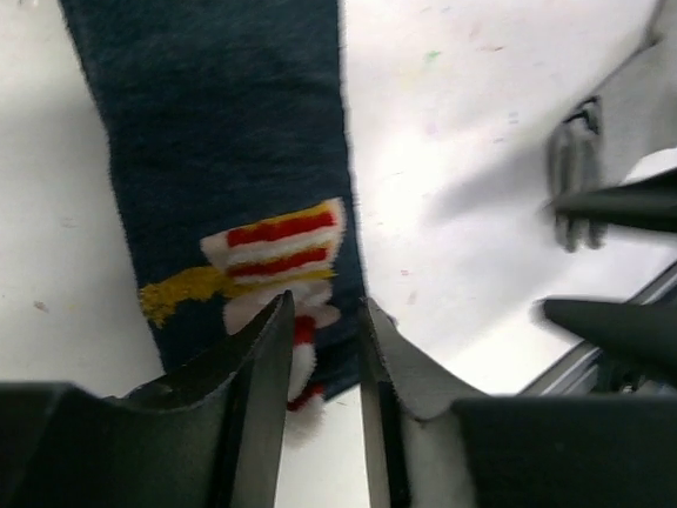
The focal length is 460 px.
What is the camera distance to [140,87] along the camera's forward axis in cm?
11.7

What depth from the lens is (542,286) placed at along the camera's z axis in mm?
295

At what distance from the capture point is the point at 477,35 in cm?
20.7

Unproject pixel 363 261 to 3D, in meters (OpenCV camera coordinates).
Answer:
(0.011, 0.003, 0.195)

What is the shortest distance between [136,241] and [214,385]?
6.4cm

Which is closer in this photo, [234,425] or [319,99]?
[234,425]

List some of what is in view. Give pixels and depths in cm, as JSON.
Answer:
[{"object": "dark navy sock", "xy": [215, 119], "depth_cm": 12.9}]

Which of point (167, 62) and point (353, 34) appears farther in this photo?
point (353, 34)

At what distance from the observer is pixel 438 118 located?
204 mm

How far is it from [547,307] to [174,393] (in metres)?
0.136

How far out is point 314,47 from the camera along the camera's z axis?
0.143 meters

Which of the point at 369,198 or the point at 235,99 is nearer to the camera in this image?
the point at 235,99

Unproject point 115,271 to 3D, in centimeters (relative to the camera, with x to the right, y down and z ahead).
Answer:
(-6.6, 0.5, 13.6)

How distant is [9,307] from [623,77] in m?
0.337

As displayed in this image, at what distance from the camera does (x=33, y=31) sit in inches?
4.41

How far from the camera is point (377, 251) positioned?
199mm

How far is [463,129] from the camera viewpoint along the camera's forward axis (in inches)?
8.46

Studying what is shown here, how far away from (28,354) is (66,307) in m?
0.016
